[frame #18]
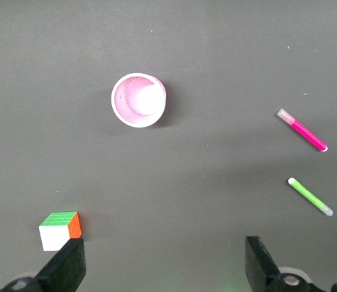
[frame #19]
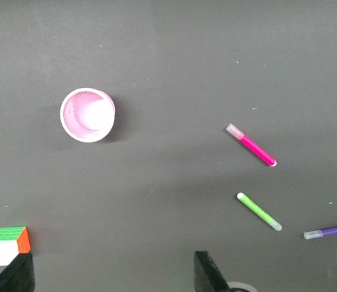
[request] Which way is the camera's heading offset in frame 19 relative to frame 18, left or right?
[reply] right
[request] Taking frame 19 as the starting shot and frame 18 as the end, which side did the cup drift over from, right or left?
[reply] left
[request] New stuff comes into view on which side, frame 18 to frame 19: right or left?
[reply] right
